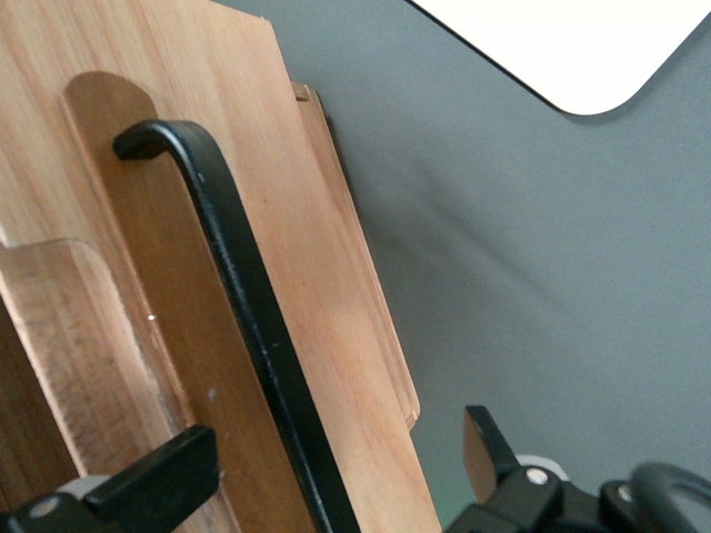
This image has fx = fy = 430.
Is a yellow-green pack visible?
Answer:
No.
